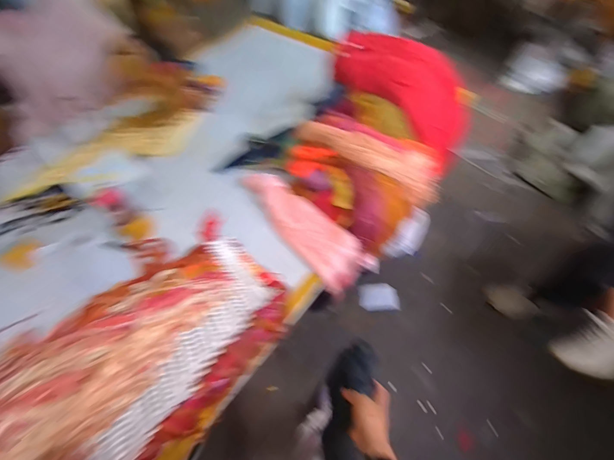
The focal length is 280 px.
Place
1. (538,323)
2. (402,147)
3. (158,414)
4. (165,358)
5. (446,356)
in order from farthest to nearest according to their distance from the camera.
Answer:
(446,356), (538,323), (402,147), (165,358), (158,414)

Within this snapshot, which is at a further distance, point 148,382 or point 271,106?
point 271,106

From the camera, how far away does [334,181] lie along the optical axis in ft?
2.775

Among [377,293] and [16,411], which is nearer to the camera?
[16,411]

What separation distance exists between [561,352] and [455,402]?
16.54 inches

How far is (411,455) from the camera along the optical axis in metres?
1.109

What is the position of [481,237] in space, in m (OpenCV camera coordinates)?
(1.009, 0.044, 1.641)

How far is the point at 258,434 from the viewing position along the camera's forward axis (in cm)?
126.6

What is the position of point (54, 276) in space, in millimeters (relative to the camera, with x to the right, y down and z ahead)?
(-733, 135, 826)

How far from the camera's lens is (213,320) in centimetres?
66.4

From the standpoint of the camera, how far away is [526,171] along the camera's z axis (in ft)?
5.635

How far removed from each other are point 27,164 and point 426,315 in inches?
68.10

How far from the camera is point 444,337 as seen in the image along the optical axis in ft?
4.084

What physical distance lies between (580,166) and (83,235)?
2.207 metres

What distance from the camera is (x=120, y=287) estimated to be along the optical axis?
2.437 feet

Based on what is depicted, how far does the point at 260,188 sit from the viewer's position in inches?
34.90

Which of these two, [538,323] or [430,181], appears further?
[538,323]

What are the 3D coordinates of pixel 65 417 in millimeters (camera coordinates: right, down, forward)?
(-470, 366, 554)

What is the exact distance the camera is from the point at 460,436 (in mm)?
1057

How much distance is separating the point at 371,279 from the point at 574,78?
2170 millimetres

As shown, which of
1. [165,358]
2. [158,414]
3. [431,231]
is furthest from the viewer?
[431,231]

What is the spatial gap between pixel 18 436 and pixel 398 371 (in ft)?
4.005

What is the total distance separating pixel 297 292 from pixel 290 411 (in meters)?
0.873
